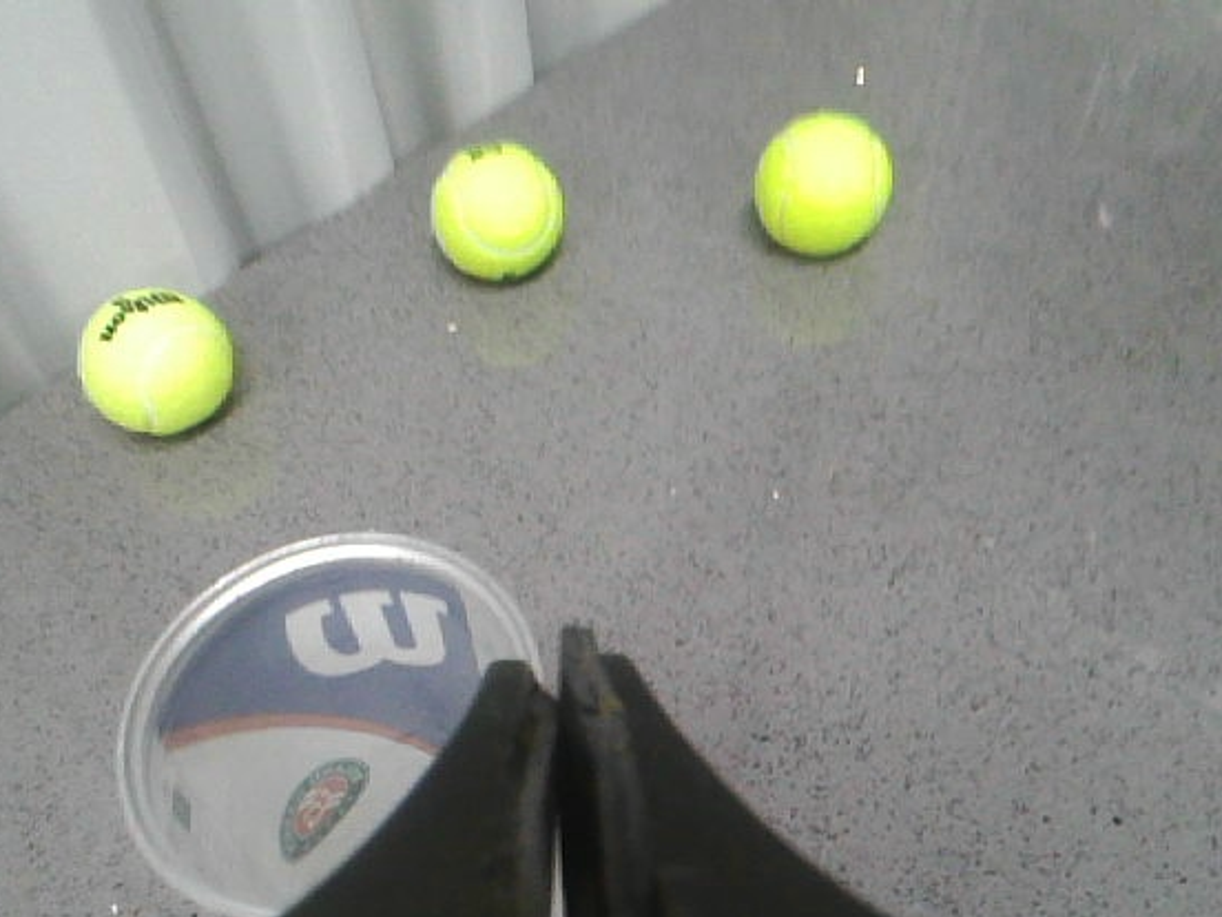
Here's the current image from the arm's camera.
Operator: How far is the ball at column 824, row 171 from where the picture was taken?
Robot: about 52.9 cm
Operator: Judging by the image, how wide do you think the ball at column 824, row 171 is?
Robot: about 6.6 cm
